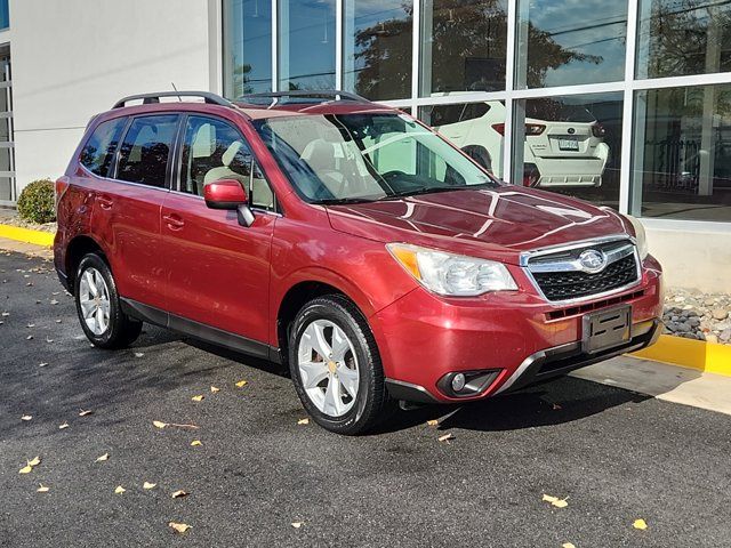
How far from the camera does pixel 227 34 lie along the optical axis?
13266 millimetres

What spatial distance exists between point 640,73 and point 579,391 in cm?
425

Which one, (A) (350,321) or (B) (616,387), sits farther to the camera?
(B) (616,387)

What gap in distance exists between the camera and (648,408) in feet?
15.7

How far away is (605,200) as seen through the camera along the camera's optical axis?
8398 millimetres

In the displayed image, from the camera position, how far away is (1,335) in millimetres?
7035

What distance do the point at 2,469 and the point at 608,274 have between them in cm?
319

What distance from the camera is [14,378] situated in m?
5.70

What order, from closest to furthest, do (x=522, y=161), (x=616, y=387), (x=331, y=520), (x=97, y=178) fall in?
(x=331, y=520) < (x=616, y=387) < (x=97, y=178) < (x=522, y=161)

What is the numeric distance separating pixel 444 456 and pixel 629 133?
5.16 metres

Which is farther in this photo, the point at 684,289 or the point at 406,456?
the point at 684,289

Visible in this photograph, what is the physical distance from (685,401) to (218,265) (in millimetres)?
2928

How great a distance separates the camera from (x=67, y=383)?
5555 mm

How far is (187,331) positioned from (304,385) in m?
1.23

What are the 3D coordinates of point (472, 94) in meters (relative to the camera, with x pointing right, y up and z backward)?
(1.26, 2.13, -9.69)

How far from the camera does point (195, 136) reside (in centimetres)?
541

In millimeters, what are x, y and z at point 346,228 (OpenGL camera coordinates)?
(-96, 231, -4195)

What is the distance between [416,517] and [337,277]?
128 centimetres

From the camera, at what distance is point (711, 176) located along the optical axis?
7.80 metres

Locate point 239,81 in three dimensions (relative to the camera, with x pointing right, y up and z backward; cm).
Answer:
(-205, 313, -1334)

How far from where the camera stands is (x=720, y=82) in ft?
24.5

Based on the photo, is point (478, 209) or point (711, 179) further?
point (711, 179)

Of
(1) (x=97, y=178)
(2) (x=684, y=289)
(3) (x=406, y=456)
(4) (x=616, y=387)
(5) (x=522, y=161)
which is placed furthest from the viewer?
(5) (x=522, y=161)
